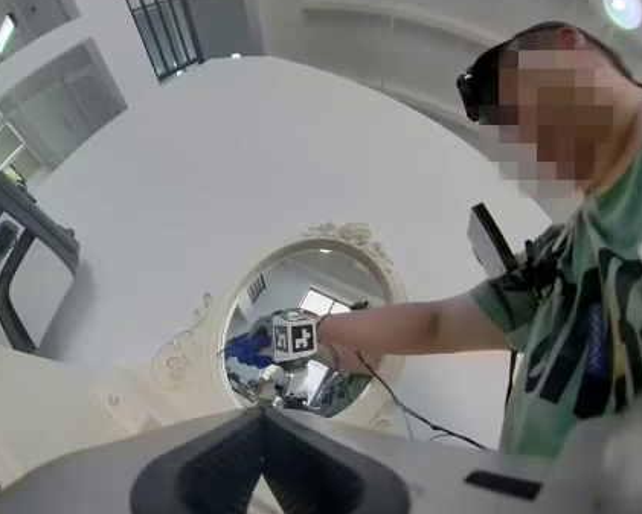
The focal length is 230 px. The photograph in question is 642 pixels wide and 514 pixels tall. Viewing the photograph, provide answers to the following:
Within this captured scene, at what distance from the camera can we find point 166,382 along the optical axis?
1.521 ft

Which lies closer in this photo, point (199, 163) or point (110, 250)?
point (110, 250)

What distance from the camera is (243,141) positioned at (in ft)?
3.701

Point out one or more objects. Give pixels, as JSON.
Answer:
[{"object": "mirror", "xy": [342, 391]}]

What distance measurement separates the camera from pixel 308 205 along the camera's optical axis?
0.883 metres

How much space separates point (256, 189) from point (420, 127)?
1.114 metres

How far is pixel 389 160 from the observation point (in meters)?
1.102

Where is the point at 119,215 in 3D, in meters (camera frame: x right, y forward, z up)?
(-0.915, 0.820, 0.236)

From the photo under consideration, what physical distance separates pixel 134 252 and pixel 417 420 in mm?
1110

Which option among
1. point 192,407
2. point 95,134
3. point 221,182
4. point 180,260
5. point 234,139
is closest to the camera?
point 192,407

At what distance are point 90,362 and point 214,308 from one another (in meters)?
0.511

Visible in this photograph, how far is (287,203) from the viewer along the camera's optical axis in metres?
0.880

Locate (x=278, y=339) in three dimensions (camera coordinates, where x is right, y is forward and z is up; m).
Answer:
(-0.080, 0.428, -0.162)

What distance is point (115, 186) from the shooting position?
3.069 ft

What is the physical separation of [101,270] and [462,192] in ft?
5.303

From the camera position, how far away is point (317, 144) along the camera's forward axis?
1.127 m

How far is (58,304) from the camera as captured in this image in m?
0.425

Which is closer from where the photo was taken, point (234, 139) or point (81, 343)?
point (81, 343)
